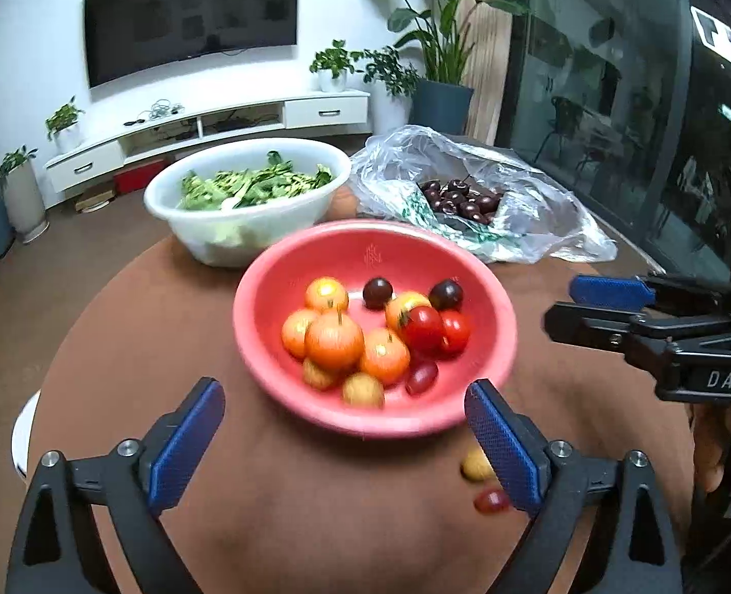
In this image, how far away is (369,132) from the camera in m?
2.055

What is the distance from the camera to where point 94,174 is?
3.896 ft

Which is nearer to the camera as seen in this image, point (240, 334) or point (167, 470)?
point (167, 470)

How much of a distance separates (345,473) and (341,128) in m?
2.277

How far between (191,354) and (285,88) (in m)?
2.064

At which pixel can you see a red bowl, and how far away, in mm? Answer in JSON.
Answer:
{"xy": [262, 325], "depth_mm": 205}

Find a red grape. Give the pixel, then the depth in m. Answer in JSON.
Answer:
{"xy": [492, 501], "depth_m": 0.154}

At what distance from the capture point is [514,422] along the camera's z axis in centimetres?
8.5

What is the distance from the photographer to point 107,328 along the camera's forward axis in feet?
0.771

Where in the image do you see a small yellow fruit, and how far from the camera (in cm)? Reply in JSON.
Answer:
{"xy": [476, 465], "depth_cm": 16.8}

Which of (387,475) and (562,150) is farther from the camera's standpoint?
(562,150)

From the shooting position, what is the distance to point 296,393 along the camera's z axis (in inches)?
6.15

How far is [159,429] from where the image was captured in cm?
7.2

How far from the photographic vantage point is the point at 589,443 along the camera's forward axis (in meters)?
0.190

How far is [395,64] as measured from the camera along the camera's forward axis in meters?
1.616

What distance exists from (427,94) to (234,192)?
2.017 metres

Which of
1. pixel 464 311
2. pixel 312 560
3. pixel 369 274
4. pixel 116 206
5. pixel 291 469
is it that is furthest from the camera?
pixel 116 206

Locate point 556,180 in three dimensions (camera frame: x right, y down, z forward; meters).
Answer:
(1.488, -0.889, 1.990)

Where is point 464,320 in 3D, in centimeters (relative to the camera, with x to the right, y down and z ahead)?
(7.7, 1.8, 23.4)

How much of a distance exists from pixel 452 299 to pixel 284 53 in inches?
82.49
